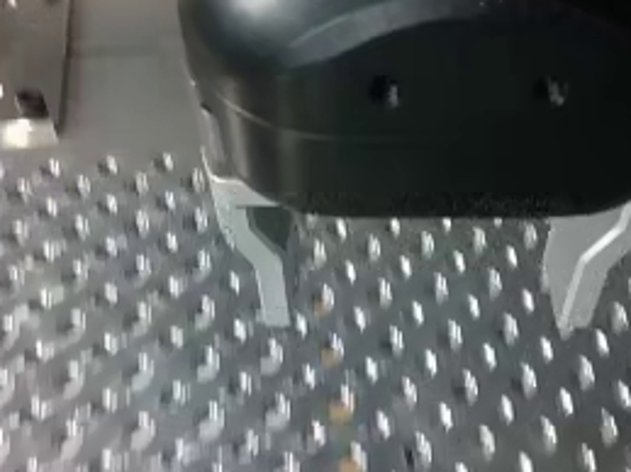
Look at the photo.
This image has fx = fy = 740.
Query: what depth is pixel x=259, y=322 at
Report lengths in mm. Just the number.
Result: 245
Query: Is pixel x=278, y=407 more distant from the camera than 400 mm?
Result: no
Query: What's the depth to pixel x=32, y=186 in mm? Just the number.
Result: 278
Query: nearer the camera? pixel x=42, y=86 or pixel x=298, y=397
Result: pixel x=298, y=397
Query: does pixel x=447, y=358 sit further than 110 mm away from the lens
Result: yes
Query: Depth estimate for pixel x=373, y=388, please. Report lengths in mm. Just the number.
Result: 231
Query: Could you work out the distance between pixel x=42, y=86 and pixel x=32, y=186 in mm? Just the number.
Result: 50
